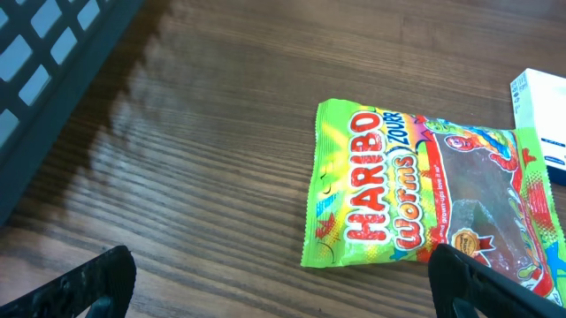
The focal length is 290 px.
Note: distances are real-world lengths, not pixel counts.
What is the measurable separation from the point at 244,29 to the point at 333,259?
24.1 cm

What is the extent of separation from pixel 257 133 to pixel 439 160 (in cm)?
13.7

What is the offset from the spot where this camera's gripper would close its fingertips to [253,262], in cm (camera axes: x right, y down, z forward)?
(-2.0, 3.6, 9.7)

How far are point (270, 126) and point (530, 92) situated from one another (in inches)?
9.34

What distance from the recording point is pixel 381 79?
28.0 cm

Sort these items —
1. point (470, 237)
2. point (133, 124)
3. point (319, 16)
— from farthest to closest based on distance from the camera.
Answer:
point (319, 16) → point (133, 124) → point (470, 237)

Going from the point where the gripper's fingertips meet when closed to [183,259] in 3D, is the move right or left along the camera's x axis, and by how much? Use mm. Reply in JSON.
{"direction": "left", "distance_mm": 66}

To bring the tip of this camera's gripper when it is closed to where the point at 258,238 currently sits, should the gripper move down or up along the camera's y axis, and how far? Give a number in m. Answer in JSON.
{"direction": "down", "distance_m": 0.021}

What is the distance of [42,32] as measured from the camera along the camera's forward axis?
18.0 cm

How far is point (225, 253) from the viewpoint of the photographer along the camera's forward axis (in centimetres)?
19.3

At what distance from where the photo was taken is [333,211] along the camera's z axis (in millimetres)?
190

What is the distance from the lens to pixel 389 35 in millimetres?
312

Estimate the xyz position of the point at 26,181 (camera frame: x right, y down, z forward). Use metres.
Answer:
(-0.178, 0.015, 0.196)

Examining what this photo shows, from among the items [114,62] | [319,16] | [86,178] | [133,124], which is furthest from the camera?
[319,16]

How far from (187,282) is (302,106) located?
16.5 cm

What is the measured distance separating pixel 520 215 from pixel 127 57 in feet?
1.117

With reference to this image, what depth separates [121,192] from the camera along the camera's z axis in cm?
20.7

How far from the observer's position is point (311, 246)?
18.6cm

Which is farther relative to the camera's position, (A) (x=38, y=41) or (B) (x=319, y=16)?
(B) (x=319, y=16)

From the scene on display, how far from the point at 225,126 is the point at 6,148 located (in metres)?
0.139

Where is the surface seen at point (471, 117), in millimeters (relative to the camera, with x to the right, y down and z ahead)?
(175, -39, 267)

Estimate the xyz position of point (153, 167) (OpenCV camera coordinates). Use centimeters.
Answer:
(-10.0, 0.6, 21.8)

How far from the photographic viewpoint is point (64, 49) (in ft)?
0.662

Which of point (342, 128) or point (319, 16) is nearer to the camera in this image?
point (342, 128)

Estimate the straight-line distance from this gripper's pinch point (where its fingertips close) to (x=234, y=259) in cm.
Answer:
10.8

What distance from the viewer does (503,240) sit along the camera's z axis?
178 mm

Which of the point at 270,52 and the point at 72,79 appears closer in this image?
the point at 72,79
